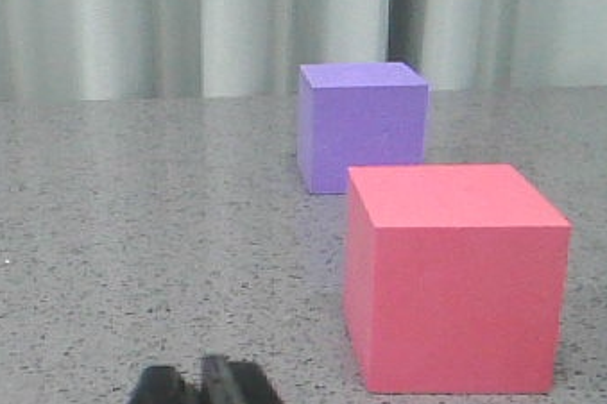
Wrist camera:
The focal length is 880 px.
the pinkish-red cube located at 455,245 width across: 75 millimetres
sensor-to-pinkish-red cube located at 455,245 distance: 276 millimetres
